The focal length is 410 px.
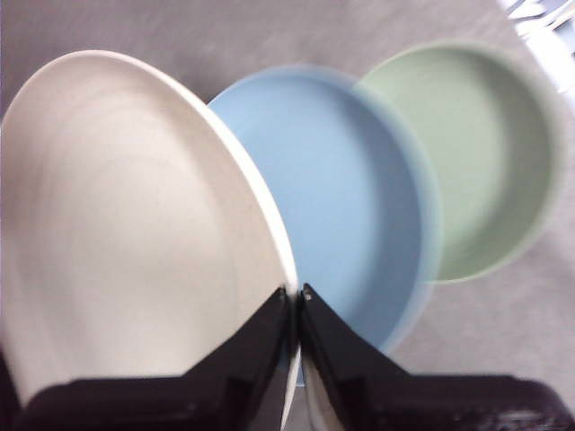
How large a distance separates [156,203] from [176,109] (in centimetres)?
4.0

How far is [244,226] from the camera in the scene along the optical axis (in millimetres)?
140

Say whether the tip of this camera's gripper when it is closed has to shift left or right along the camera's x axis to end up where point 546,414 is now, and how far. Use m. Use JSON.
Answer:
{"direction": "right", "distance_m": 0.033}

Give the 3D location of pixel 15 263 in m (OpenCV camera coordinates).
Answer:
(-0.140, 0.024, 0.206)

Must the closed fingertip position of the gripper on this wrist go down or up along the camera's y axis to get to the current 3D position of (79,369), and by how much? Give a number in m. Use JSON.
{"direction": "down", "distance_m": 0.047}

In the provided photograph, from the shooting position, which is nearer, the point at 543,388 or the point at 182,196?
the point at 543,388

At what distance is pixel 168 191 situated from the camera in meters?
0.157

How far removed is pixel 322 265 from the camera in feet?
0.890

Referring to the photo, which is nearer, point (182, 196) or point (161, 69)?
point (182, 196)

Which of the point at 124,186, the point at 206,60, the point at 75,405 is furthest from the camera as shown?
the point at 206,60

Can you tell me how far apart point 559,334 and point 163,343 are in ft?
1.630

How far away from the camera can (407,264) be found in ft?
0.771

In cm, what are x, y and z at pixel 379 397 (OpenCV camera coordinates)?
(1.1, 2.4, 5.4)

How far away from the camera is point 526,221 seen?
0.324 metres

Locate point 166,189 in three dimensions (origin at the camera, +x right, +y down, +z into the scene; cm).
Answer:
(-4.9, -1.0, 15.7)

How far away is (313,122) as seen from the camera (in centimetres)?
26.0

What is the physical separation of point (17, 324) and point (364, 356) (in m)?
0.201

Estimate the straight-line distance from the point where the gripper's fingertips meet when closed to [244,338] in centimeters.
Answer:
4.0

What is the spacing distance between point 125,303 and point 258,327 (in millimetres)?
105

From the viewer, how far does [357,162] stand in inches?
9.93

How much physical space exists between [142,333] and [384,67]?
0.928 ft

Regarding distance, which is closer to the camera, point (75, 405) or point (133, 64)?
point (75, 405)

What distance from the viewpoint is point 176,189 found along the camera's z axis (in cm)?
15.5

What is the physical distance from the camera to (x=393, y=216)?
242mm

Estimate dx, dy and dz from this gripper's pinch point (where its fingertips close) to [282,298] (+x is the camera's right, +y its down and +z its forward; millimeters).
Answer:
(-3, -3, -15)

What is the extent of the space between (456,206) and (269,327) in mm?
299

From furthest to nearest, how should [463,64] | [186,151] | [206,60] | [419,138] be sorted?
[206,60] > [419,138] > [463,64] > [186,151]
